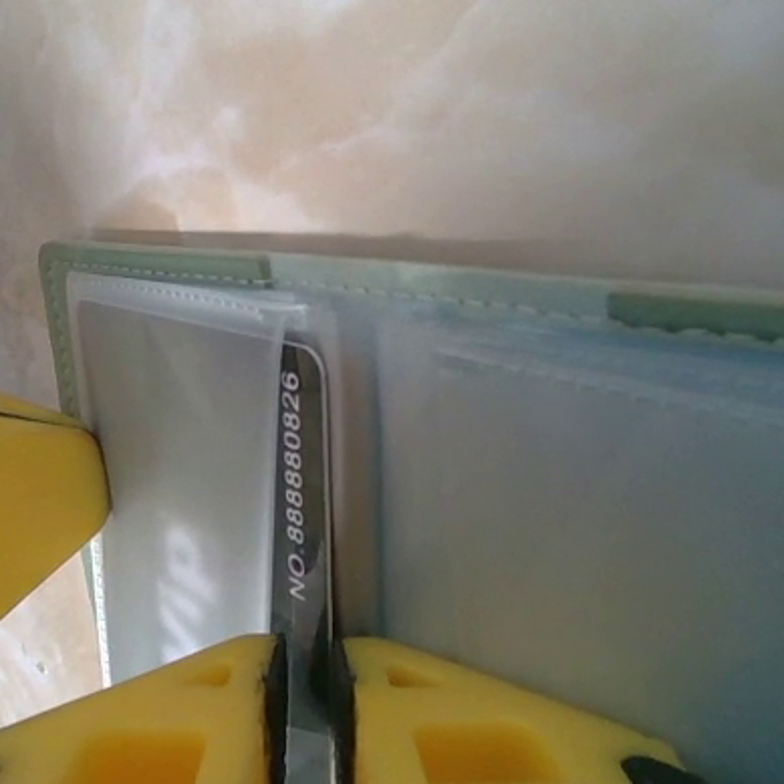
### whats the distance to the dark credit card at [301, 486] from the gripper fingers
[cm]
roughly 2 cm

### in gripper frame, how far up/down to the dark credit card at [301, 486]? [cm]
up: 2 cm

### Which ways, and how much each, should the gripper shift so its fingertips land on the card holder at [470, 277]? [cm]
right: 1 cm; up: 5 cm; forward: 0 cm

